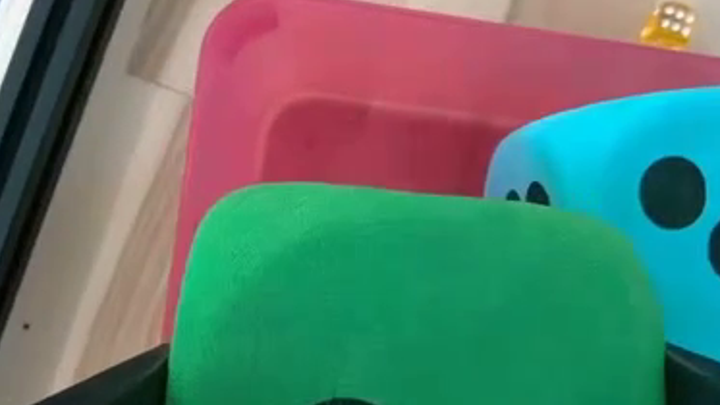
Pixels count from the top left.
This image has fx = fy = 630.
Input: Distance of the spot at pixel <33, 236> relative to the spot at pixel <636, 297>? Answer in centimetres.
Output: 20cm
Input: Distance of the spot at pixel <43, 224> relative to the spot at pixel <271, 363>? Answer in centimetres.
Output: 17cm
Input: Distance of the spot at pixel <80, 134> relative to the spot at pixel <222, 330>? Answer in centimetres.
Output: 16cm
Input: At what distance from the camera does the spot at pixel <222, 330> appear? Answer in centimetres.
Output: That's 9cm.
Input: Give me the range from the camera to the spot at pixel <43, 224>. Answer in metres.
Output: Around 0.22m.
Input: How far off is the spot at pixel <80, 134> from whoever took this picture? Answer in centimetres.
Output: That's 23cm.
